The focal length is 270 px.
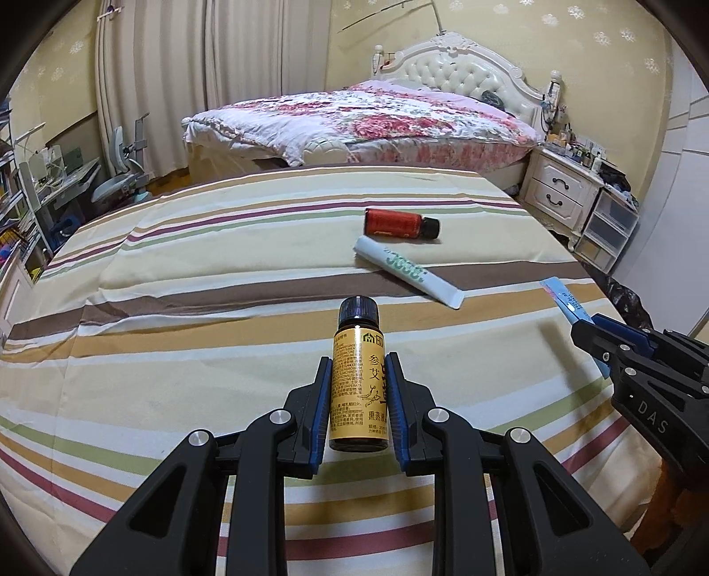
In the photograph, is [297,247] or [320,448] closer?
[320,448]

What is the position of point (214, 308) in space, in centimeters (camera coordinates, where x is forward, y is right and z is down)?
(18.2, -10.6, 0.8)

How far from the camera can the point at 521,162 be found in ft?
4.338

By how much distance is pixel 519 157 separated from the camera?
123.9cm

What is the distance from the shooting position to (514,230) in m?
0.277

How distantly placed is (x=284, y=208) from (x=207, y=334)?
176 millimetres

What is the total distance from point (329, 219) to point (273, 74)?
293.5 cm

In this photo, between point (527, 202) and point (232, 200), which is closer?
point (232, 200)

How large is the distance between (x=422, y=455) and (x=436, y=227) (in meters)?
0.215

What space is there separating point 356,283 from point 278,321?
6.5 centimetres

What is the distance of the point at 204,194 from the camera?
1.056ft

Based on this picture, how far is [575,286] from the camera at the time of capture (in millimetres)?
215

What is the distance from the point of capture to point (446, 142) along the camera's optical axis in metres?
0.762

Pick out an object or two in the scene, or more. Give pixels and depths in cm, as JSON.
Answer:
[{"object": "white tube", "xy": [408, 270], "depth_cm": 20.2}, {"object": "red-label bottle", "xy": [399, 224], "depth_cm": 23.9}, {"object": "striped table", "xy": [177, 310], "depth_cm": 17.7}, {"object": "yellow-label bottle", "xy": [357, 390], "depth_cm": 10.0}]

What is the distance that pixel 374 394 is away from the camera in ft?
0.329

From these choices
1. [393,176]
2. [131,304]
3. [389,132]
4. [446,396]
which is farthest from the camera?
[389,132]

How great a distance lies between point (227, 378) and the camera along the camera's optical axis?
14.5 centimetres

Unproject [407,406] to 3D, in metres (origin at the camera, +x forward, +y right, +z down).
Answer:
(0.084, 0.016, 0.036)
